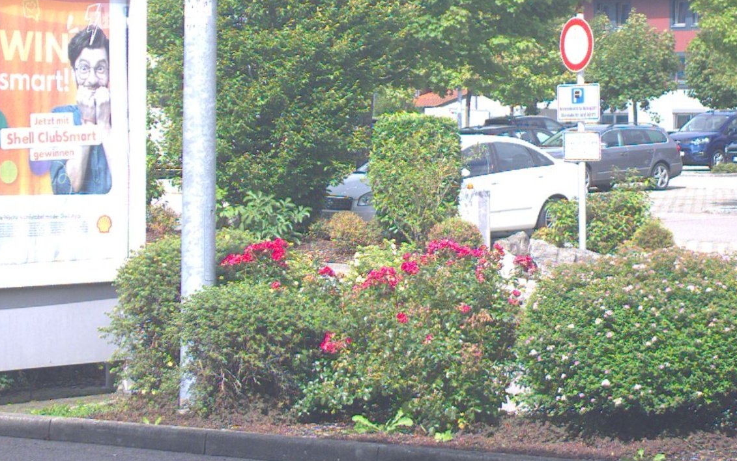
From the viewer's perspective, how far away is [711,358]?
10.2 metres

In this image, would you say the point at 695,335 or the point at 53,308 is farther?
the point at 53,308

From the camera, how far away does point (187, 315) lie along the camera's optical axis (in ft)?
41.7

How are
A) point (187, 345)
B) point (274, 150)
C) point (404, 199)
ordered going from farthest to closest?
1. point (274, 150)
2. point (404, 199)
3. point (187, 345)

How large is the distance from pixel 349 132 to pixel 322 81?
0.72 m

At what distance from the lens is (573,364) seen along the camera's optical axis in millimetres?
10455

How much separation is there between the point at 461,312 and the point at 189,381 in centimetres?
184

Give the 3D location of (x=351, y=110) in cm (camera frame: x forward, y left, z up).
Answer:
(2664, 20, 142)

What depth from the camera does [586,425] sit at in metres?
10.8

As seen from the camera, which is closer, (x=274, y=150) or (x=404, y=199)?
(x=404, y=199)

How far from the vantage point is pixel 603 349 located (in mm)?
10315

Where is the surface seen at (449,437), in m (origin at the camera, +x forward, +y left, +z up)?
(10.76, -0.39, -0.98)

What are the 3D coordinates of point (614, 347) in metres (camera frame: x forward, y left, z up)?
(10.26, -1.13, -0.54)

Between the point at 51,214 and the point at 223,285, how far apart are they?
1683 mm

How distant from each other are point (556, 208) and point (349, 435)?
62.6 feet

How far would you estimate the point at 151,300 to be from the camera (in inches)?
503

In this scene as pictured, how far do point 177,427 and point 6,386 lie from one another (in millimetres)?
2875

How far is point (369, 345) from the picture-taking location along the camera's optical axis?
11.7 m

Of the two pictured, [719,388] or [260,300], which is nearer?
[719,388]

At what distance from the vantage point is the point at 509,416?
10.8 m

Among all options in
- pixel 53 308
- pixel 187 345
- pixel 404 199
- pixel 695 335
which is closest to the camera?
pixel 695 335

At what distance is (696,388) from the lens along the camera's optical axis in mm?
10169

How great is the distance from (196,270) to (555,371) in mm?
2881
